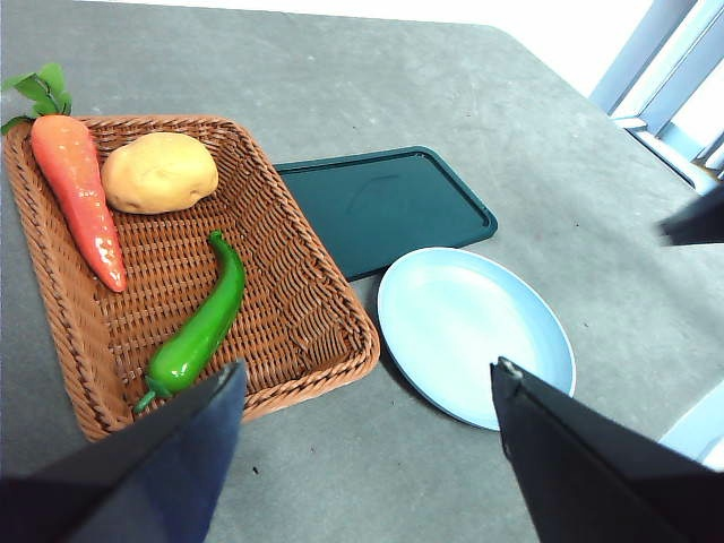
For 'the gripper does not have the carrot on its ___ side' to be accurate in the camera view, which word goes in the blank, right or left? Right.
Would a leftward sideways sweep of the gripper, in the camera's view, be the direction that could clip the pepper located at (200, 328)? Yes.
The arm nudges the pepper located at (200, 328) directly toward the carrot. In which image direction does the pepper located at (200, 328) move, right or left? Left.
